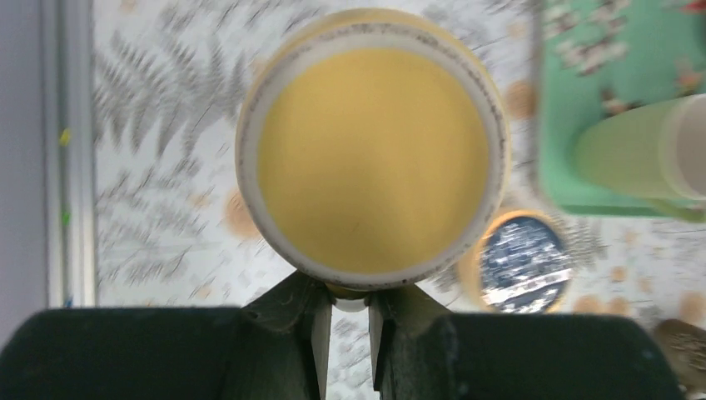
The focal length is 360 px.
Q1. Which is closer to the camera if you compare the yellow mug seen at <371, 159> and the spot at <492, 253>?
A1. yellow mug seen at <371, 159>

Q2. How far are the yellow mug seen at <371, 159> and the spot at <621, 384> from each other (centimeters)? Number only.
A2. 5.6

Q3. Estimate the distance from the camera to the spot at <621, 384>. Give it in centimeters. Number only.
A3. 3.0

